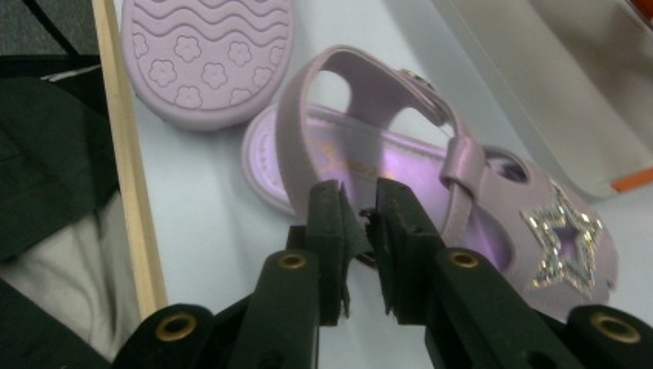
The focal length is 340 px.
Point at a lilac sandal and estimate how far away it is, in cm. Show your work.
Location: (207, 48)
Edges: (127, 65), (287, 65)
Size in the image = 287 - 127 = 160 px
Actual size ≈ 6.6 cm
Distance from the camera = focal length × actual size / size in the image = 340 × 6.6 / 160 = 14.0 cm
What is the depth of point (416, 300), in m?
0.078
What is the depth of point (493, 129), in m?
0.222
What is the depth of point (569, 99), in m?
0.248
